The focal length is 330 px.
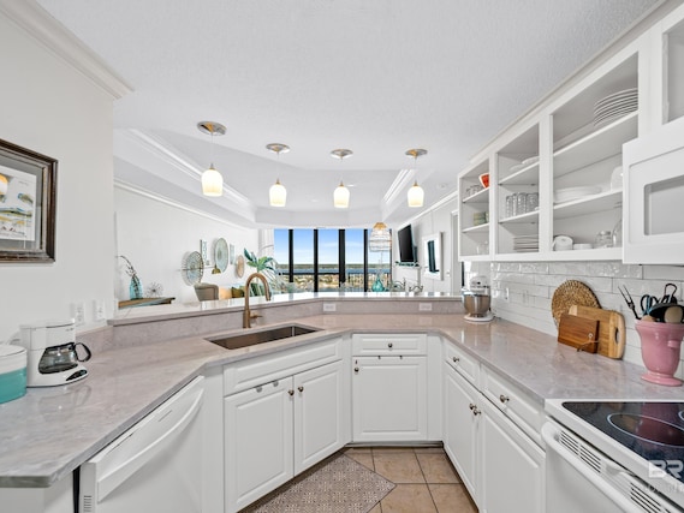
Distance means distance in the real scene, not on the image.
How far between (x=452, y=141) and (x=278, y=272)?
6.43 m

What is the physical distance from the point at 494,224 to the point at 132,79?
7.33 ft

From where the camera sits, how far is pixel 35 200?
1.35 metres

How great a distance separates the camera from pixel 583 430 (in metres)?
0.94

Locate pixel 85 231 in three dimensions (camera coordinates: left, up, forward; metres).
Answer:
(1.26, 0.12, 1.62)

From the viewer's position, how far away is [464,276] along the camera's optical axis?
147 inches

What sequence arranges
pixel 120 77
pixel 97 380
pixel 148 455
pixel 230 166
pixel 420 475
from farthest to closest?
pixel 230 166 → pixel 420 475 → pixel 120 77 → pixel 97 380 → pixel 148 455

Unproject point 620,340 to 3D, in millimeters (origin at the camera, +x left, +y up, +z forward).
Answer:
(-1300, -392, 1520)

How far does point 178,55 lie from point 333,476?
245 cm

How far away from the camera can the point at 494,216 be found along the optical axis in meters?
2.18

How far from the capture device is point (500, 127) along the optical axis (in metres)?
2.16

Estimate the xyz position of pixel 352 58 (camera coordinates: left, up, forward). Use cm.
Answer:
(-5, 89, 147)

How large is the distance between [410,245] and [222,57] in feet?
19.5

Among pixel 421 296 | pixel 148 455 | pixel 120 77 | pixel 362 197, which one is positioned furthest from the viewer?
pixel 362 197

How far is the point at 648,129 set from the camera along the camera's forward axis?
3.67 feet

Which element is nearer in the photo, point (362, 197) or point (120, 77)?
point (120, 77)

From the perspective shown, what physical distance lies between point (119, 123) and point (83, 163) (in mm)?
690

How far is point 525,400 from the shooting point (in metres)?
1.29

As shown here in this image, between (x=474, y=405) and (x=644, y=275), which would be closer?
(x=644, y=275)

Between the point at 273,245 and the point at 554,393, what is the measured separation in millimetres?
8561

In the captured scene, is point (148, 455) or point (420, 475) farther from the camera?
point (420, 475)

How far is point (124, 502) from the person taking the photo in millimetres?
978

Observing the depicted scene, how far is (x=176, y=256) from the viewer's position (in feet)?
16.1
